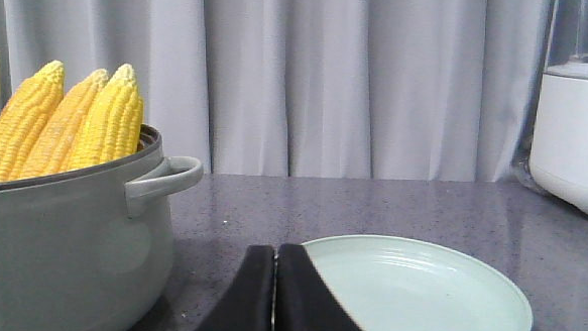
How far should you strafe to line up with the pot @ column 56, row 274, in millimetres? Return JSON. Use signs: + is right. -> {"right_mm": -127}
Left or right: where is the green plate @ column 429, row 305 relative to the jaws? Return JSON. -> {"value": "right"}
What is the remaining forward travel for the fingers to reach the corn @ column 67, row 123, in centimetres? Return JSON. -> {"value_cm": 28.8}
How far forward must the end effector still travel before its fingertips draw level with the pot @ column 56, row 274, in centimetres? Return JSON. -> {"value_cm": 14.3}
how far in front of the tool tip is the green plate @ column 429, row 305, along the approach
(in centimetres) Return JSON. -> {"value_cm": 21.8}
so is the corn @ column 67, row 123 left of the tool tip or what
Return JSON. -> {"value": true}
